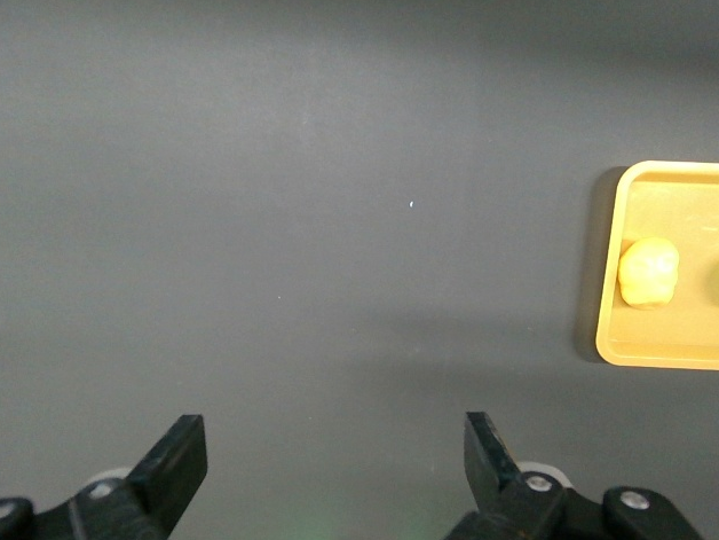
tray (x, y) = 664,347
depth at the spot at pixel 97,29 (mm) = 567
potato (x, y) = 648,273
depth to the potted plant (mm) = Not found
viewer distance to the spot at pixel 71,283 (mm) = 625
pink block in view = No
